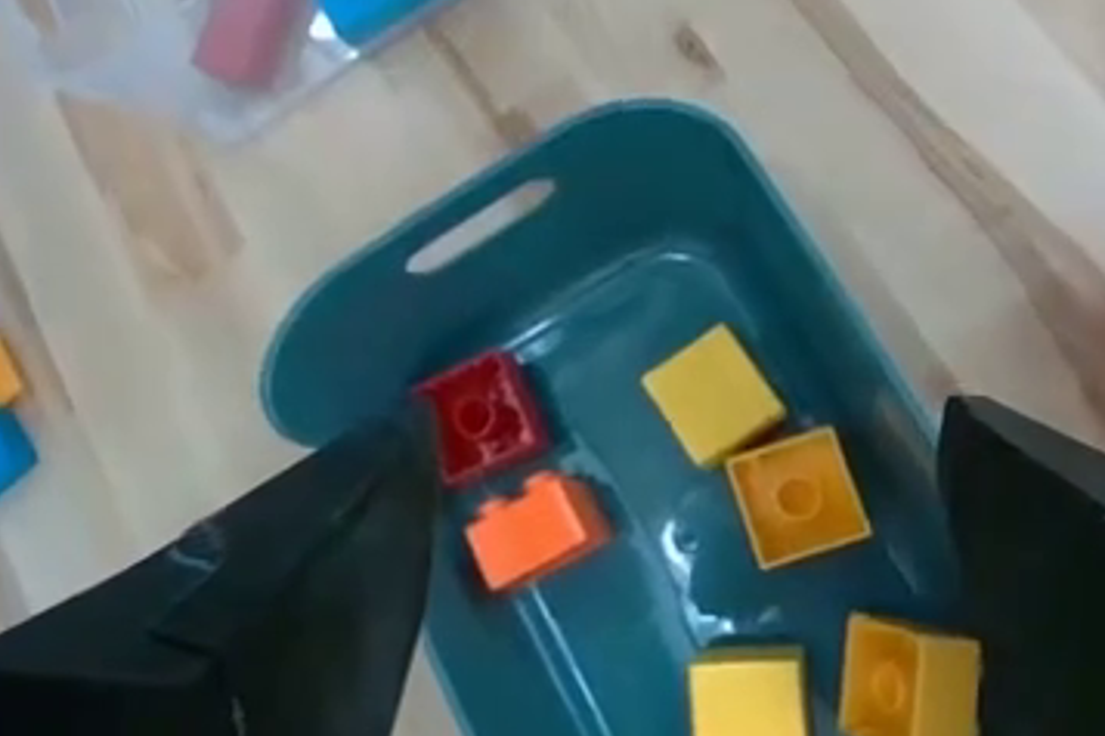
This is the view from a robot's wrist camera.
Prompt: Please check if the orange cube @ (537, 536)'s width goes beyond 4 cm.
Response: no

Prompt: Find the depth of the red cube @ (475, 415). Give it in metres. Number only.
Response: 0.312

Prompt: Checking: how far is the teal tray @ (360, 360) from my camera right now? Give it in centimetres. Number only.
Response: 29.2

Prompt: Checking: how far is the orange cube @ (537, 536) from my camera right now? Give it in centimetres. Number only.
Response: 28.5

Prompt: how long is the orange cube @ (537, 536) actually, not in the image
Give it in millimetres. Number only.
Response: 40

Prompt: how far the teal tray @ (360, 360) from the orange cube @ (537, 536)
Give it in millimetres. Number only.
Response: 72

